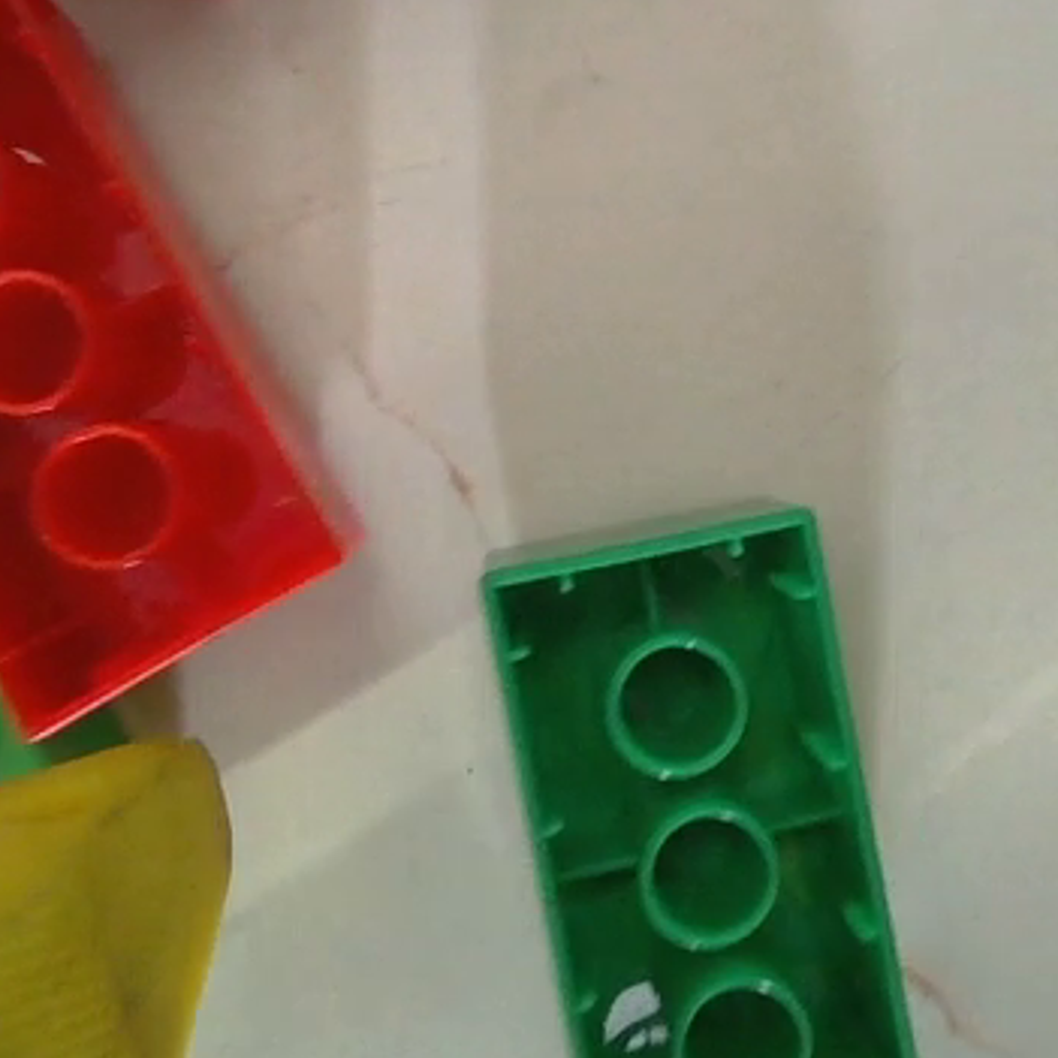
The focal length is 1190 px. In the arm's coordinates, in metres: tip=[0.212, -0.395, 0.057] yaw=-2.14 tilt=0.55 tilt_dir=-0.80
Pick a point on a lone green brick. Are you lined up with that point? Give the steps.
Lone green brick: at (700, 797)
Spot straight below the gripper: (626, 747)
Offset right in the picture: about 0.008 m
Offset up in the picture: about -0.005 m
Picture right, in the arm's axes = (cos(yaw), sin(yaw)) = (cos(-2.14), sin(-2.14)) = (-0.539, -0.842)
Picture up, in the arm's axes = (-sin(yaw), cos(yaw)) = (0.842, -0.539)
Move = offset right * picture right + offset up * picture up = 0.008 * (-0.539, -0.842) + (-0.005) * (0.842, -0.539) = (-0.009, -0.004) m
New position = tip + move = (0.212, -0.395) + (-0.009, -0.004) = (0.203, -0.399) m
Distance to move = sqrt((-0.009)^2 + (-0.004)^2) = 0.010 m
Lined up (within 0.02 m)? 0.010 < 0.02, so yes
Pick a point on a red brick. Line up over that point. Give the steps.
Red brick: at (16, 375)
Spot straight below the gripper: (626, 747)
Offset right in the picture: about -0.055 m
Offset up in the picture: about 0.035 m
Picture right, in the arm's axes = (cos(yaw), sin(yaw)) = (cos(-2.14), sin(-2.14)) = (-0.539, -0.842)
Picture up, in the arm's axes = (-sin(yaw), cos(yaw)) = (0.842, -0.539)
Move = offset right * picture right + offset up * picture up = -0.055 * (-0.539, -0.842) + 0.035 * (0.842, -0.539) = (0.059, 0.027) m
New position = tip + move = (0.212, -0.395) + (0.059, 0.027) = (0.271, -0.368) m
Distance to move = sqrt(0.059^2 + 0.027^2) = 0.065 m
Lined up already (within 0.02 m)? 0.065 >= 0.02, so no
